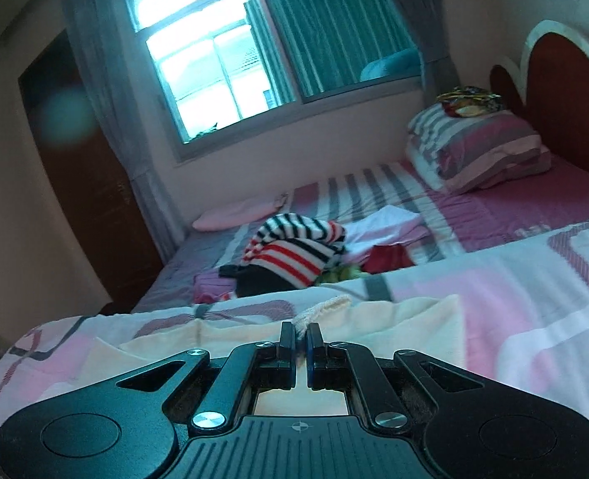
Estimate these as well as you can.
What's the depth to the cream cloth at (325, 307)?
Close to 304 mm.
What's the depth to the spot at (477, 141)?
Close to 962 mm.
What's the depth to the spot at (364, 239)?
Close to 903 mm.
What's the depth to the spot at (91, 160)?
Close to 1791 mm.
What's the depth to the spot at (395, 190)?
Close to 1262 mm.
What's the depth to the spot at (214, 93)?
Close to 1766 mm.
